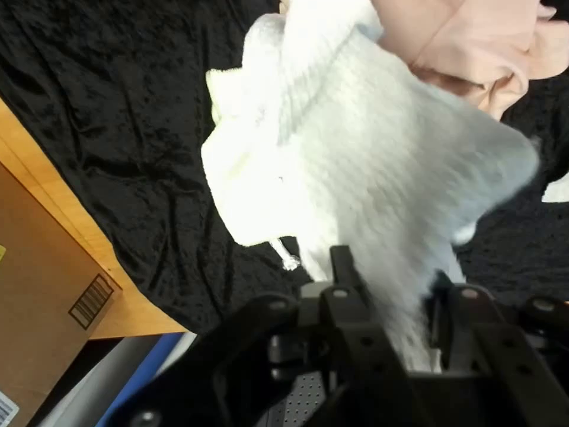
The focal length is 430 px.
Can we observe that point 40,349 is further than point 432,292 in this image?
Yes

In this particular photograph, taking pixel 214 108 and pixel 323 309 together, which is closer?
pixel 323 309

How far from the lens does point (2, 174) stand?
57.9 centimetres

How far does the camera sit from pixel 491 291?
20.15 inches

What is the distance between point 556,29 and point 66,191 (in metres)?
0.568

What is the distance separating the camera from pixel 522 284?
49.5 cm

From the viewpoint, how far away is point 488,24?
0.292m

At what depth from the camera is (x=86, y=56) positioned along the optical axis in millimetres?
458

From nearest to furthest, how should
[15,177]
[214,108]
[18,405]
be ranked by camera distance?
[214,108] → [18,405] → [15,177]

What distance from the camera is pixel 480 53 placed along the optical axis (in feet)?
0.995

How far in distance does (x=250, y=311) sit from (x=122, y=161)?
458 millimetres

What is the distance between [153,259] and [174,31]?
1.037ft

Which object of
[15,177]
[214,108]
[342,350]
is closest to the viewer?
[342,350]

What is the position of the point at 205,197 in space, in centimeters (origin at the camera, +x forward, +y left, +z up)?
(52.7, 9.5, 1.9)

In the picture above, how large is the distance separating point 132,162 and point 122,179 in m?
0.032

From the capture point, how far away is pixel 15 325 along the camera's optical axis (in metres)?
0.532

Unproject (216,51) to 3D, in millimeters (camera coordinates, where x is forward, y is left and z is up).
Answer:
(419, 65, 154)

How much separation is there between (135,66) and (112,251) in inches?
11.48

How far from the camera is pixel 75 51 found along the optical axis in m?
0.458

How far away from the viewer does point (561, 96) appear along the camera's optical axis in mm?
365

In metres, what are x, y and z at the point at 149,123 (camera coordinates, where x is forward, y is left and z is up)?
(0.487, 0.149, 0.100)

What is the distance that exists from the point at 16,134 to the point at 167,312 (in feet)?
1.037

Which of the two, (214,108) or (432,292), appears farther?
(214,108)
